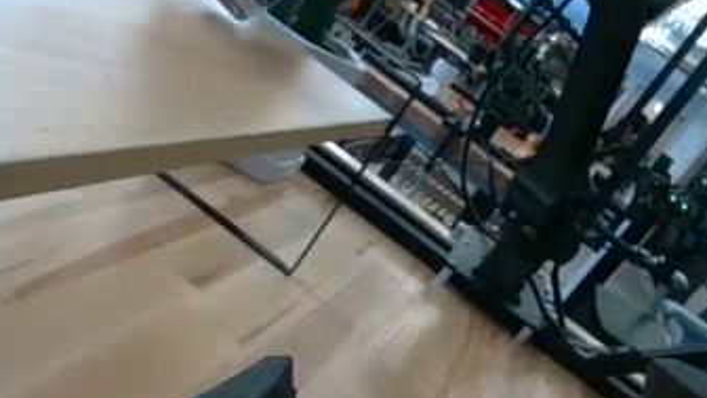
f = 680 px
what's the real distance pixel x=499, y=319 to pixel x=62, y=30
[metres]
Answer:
0.567 metres
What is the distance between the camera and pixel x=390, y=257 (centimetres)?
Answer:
69.9 centimetres
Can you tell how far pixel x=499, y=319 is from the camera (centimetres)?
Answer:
71.9 centimetres
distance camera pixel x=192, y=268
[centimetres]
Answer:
46.7 centimetres
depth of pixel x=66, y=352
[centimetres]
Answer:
33.5 centimetres
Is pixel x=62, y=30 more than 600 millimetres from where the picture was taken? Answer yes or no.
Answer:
no
